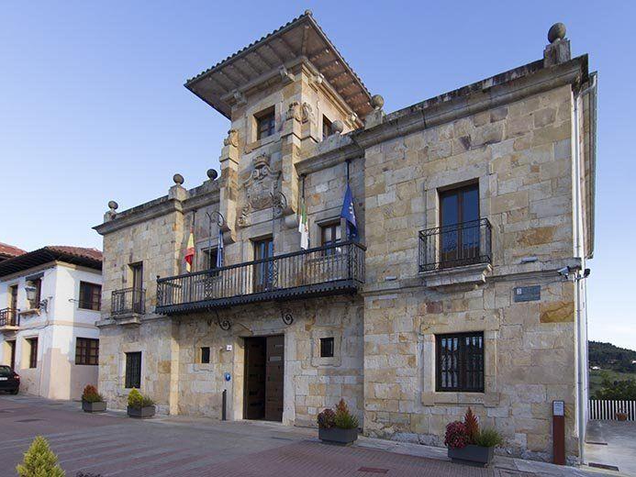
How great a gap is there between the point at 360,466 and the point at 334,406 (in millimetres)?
3775

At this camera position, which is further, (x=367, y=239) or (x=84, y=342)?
(x=84, y=342)

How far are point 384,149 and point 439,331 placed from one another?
4281 millimetres

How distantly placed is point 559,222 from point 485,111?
273 centimetres

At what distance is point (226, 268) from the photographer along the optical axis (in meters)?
14.1

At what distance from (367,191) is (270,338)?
4974 millimetres

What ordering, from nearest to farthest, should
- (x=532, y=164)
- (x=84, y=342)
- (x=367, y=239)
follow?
1. (x=532, y=164)
2. (x=367, y=239)
3. (x=84, y=342)

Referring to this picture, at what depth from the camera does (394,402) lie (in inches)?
423

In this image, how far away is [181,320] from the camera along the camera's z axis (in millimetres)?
16070

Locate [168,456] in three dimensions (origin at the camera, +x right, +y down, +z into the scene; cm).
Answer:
(-255, 372, 897)

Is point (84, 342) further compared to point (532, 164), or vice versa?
point (84, 342)

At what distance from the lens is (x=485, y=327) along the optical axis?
9.91 meters

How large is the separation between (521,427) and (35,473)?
766 cm

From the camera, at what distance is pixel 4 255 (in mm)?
27110

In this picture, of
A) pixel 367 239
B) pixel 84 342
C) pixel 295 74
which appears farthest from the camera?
pixel 84 342

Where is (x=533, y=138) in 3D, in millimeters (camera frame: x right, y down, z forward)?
(4072, -1898, 10001)

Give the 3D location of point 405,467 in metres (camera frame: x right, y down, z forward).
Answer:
(1.37, 3.61, 8.32)

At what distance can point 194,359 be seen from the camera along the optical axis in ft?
51.0

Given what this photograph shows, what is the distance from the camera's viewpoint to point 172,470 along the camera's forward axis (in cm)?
796

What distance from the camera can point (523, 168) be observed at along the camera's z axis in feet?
32.9

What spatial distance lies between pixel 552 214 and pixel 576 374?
2805 millimetres

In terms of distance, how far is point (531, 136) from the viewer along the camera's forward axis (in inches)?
395

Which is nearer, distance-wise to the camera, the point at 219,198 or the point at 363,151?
the point at 363,151
